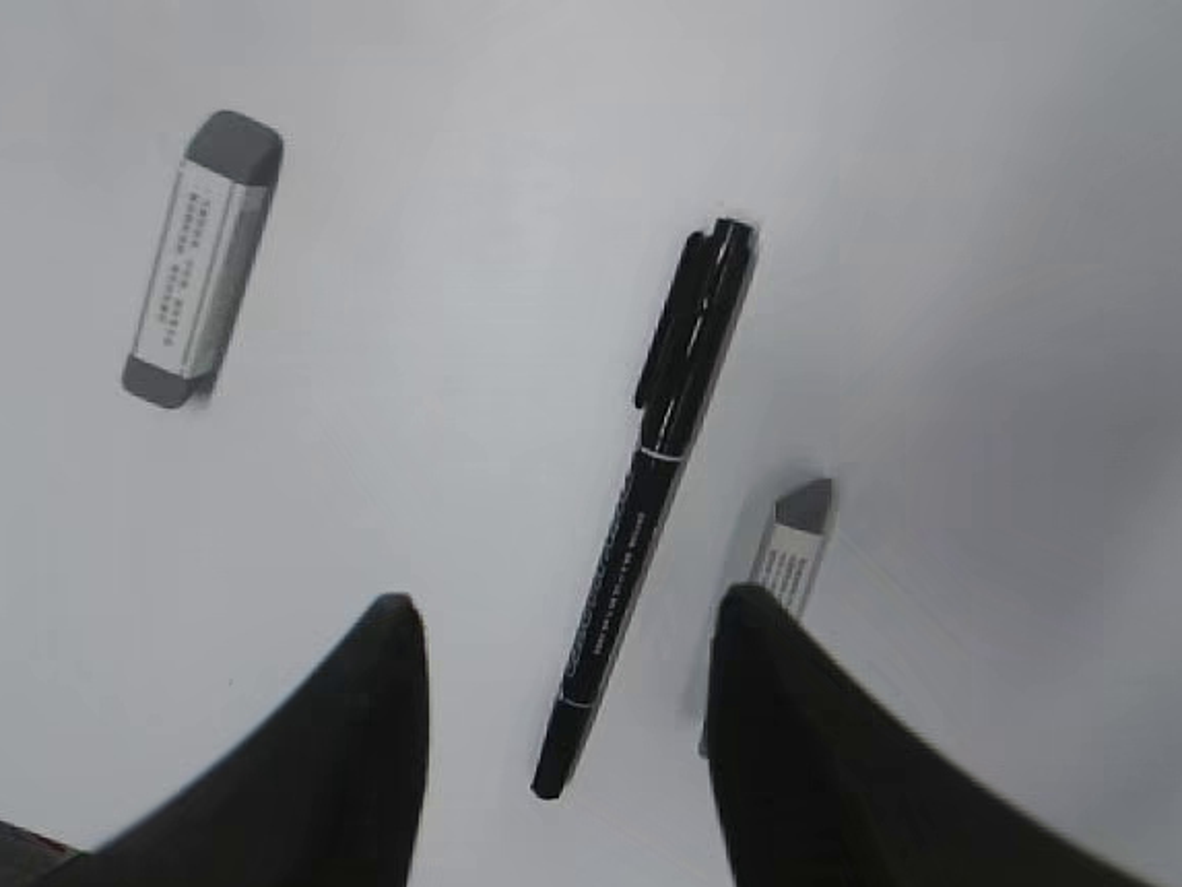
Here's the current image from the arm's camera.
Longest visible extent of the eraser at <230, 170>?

0.065m end to end.

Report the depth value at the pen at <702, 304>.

0.201m.

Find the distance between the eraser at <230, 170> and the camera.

It's roughly 0.210m from the lens.

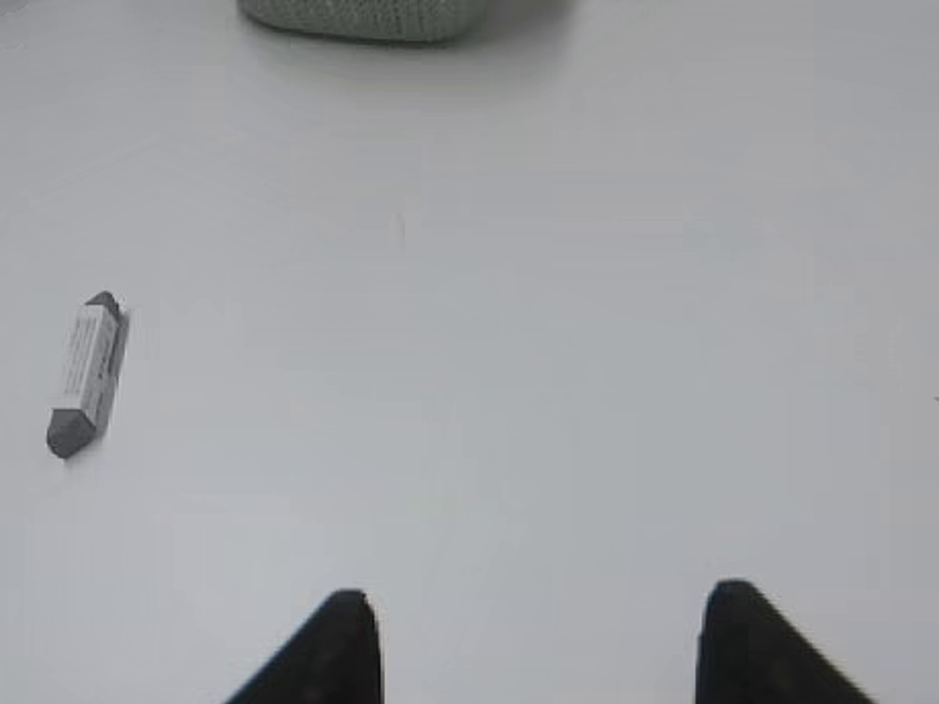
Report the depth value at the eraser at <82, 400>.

0.354m.

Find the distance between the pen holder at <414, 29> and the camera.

It's roughly 0.450m from the lens.

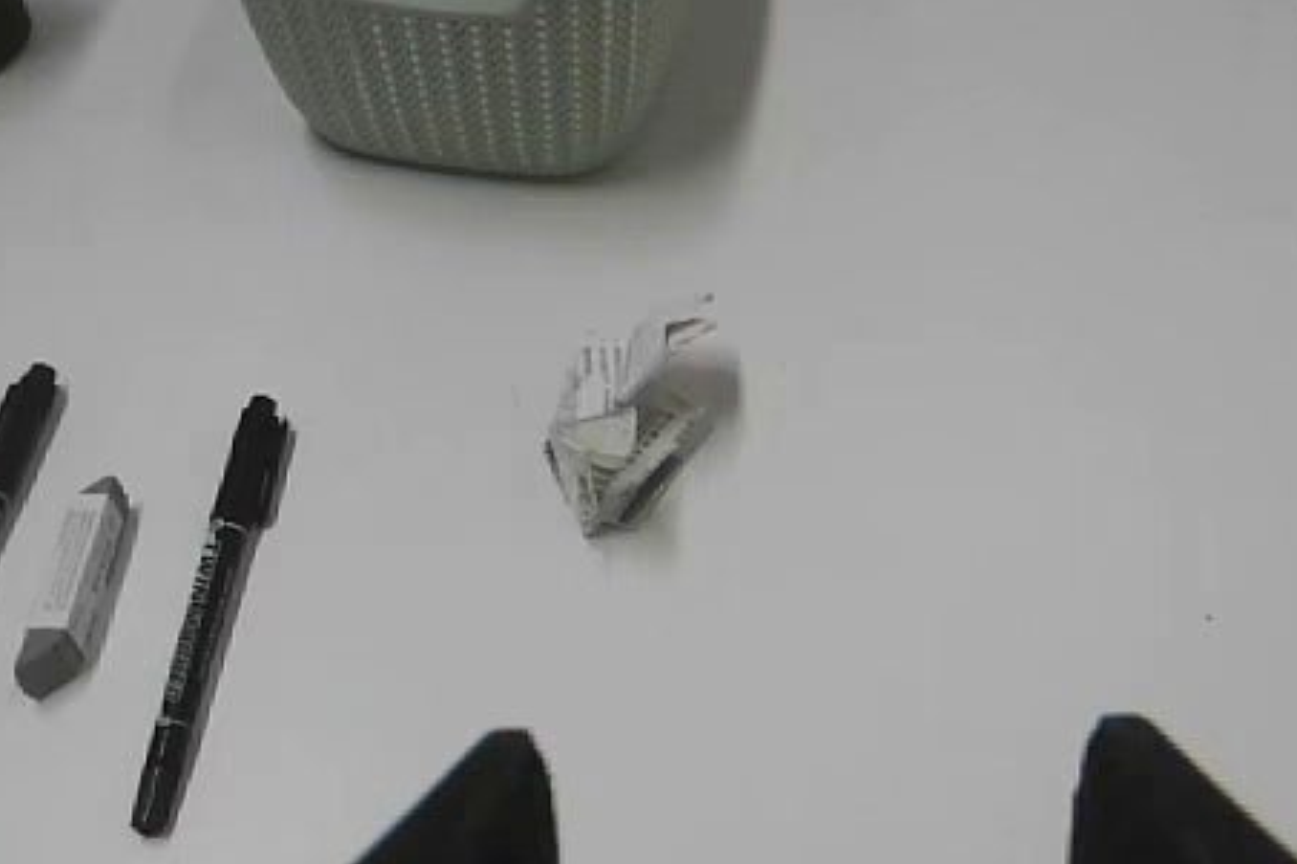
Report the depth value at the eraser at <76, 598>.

0.370m.

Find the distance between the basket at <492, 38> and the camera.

It's roughly 0.447m from the lens.

